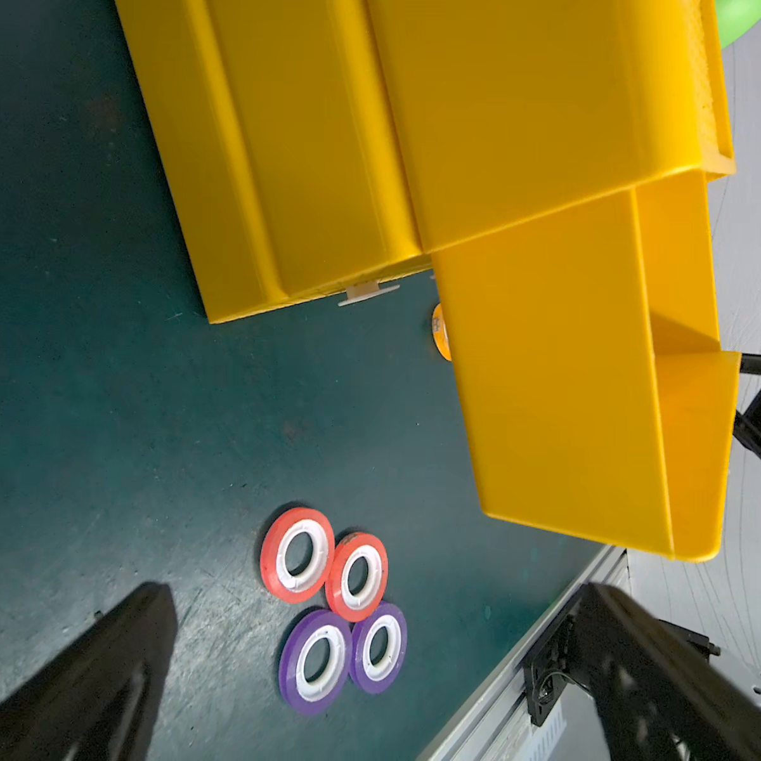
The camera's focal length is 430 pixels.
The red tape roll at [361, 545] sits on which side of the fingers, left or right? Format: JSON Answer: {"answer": "left"}
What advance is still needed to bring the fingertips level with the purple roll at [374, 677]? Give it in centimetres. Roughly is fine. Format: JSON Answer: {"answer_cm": 11}
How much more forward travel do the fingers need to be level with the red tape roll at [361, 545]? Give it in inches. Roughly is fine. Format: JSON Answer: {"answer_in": 6}
